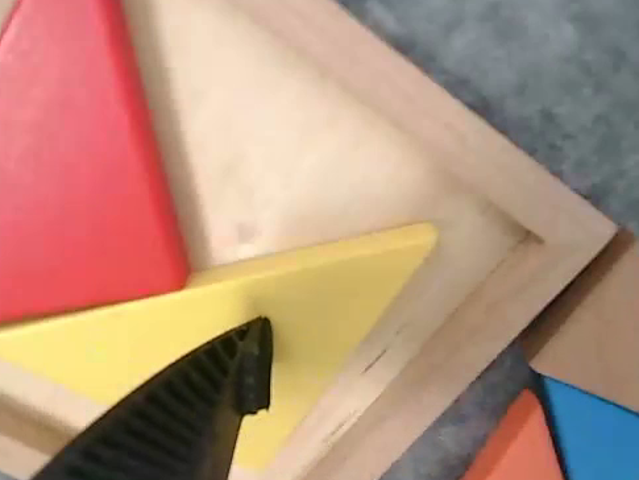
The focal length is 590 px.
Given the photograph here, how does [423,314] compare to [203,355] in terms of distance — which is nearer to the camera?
[203,355]

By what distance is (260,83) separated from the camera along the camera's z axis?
0.353 ft

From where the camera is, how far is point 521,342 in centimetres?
13.5

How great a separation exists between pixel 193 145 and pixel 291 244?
0.091ft

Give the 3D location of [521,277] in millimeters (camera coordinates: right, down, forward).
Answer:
(41, 8, 122)

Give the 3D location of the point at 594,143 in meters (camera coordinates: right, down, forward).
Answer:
(0.053, -0.019, 0.116)

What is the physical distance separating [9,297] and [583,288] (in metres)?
0.12

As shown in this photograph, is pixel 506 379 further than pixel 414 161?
Yes

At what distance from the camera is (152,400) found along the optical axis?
0.10m

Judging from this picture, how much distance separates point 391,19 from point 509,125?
0.03m

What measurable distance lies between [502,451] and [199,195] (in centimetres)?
8.9

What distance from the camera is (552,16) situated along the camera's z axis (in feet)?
0.35

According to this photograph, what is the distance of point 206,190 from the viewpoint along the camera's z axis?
11.5 cm

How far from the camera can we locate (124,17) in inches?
3.99

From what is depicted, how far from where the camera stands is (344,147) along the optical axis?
0.11 m

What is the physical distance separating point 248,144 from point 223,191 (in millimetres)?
11

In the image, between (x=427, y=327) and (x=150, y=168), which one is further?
(x=427, y=327)

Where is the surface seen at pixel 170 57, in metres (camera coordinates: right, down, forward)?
(-0.026, -0.032, 0.105)

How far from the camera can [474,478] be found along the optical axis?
0.14 meters

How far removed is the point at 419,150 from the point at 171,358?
0.220 feet

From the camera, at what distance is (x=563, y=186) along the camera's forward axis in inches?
4.38
